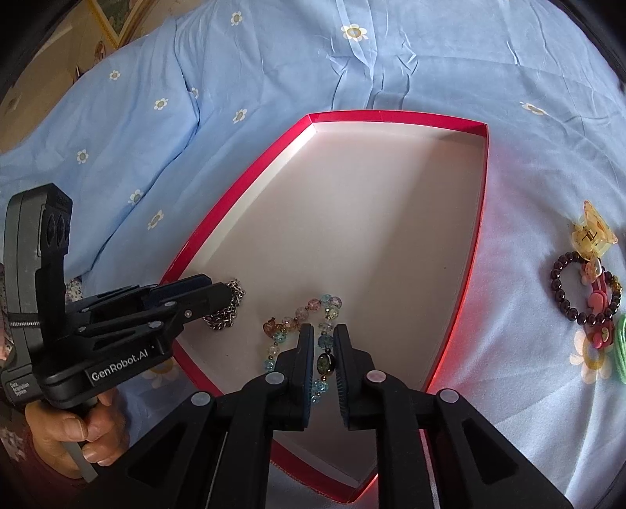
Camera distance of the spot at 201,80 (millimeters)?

About 489 millimeters.

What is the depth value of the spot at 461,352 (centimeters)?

The camera is 10.0 centimeters from the spot at 461,352.

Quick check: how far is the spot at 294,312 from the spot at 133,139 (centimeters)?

My estimate is 74.3 centimeters.

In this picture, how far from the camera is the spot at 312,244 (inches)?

7.0 inches from the camera.

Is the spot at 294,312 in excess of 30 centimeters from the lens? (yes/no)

no

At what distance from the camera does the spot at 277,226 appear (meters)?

I'd estimate 0.202 meters.

